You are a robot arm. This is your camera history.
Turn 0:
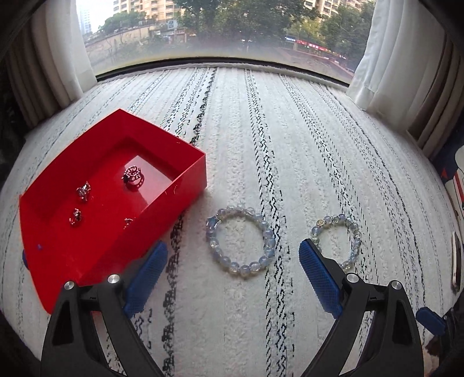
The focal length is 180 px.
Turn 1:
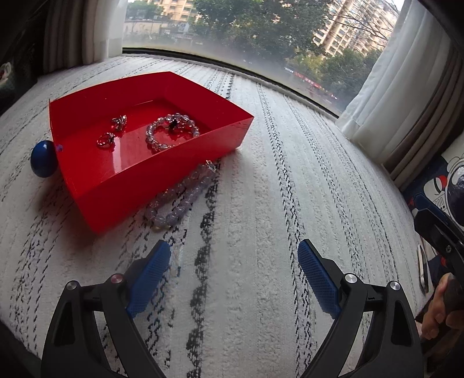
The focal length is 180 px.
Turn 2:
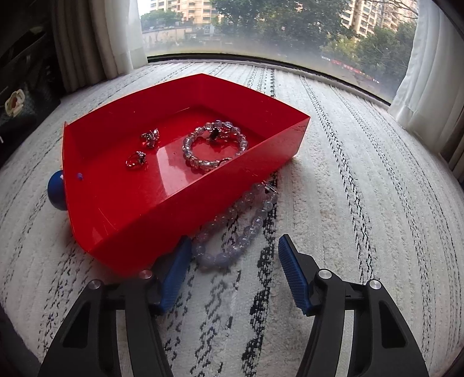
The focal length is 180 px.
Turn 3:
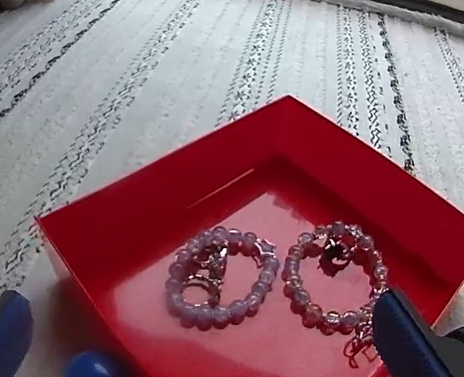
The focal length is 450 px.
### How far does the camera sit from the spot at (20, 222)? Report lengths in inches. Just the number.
11.1

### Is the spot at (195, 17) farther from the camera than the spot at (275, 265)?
Yes

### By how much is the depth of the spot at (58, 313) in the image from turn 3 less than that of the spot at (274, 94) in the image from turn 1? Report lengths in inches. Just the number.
10.9

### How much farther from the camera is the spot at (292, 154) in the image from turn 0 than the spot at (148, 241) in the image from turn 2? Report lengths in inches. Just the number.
5.7

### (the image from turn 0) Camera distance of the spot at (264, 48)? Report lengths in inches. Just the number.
16.4

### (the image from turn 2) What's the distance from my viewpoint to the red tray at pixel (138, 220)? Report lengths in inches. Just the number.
3.0

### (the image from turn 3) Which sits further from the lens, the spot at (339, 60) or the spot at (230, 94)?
spot at (339, 60)

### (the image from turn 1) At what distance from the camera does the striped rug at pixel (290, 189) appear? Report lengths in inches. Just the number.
8.8

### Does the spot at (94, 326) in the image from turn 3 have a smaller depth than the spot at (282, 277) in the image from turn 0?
No

